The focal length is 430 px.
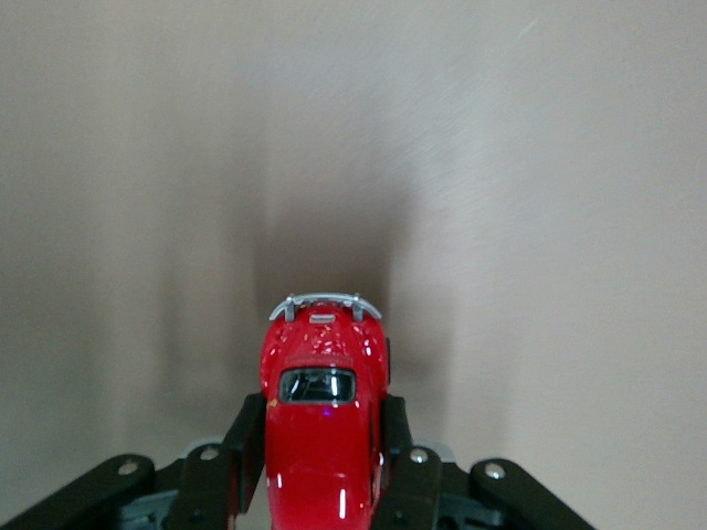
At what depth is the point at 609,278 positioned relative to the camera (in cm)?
17.7

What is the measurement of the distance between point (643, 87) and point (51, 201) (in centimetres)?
24.0

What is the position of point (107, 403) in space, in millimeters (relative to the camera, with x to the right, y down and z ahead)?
(-109, 60, 185)

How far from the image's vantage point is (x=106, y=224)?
0.17m

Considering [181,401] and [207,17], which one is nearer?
[207,17]

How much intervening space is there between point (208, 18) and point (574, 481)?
24.9 centimetres

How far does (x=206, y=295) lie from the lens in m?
0.18

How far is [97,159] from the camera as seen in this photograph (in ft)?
0.56

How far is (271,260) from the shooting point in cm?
17.6

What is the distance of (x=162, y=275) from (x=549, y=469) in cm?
18.9

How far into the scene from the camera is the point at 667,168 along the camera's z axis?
17.0 centimetres

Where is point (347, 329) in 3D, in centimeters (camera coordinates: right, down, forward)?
(-0.3, 2.2, 14.8)

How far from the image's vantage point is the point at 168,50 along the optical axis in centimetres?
16.3

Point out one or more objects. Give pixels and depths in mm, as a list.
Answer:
- glossy red toy (323,424): 134 mm

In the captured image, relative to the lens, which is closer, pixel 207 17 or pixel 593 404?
pixel 207 17

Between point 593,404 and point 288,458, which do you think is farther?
point 593,404

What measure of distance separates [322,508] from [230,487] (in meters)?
0.04

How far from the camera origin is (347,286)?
17.8 centimetres
